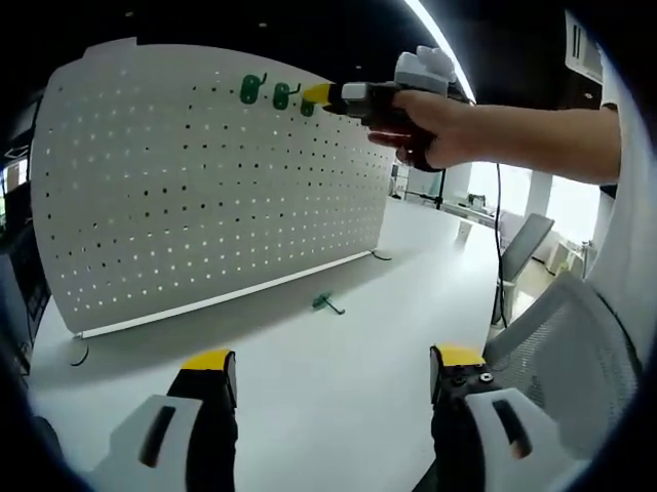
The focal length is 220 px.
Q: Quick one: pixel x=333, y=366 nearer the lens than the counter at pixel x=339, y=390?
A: no
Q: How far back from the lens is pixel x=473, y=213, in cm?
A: 295.1 centimetres
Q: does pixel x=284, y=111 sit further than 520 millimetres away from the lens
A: no
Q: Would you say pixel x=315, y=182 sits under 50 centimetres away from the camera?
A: yes
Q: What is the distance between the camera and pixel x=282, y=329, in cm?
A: 28.3 centimetres
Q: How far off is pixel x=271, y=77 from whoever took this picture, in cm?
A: 22.7 centimetres
